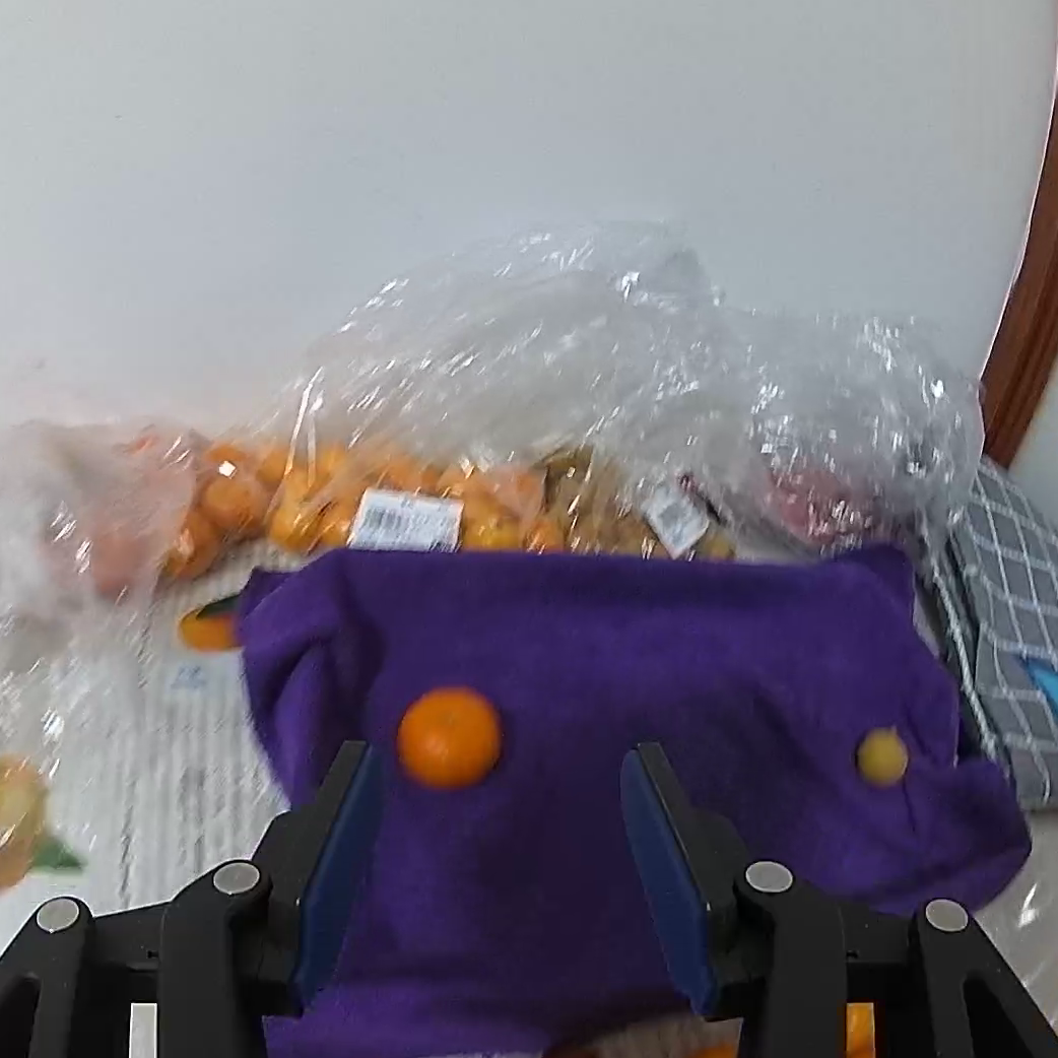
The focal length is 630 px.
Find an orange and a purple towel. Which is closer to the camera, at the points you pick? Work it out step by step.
Orange: at (447, 730), depth ≈ 23.5 cm
Purple towel: at (503, 927), depth ≈ 20.5 cm
Depths: 20.5 < 23.5
Answer: purple towel
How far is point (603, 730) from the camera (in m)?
0.278
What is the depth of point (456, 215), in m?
0.333
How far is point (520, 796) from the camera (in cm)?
24.8
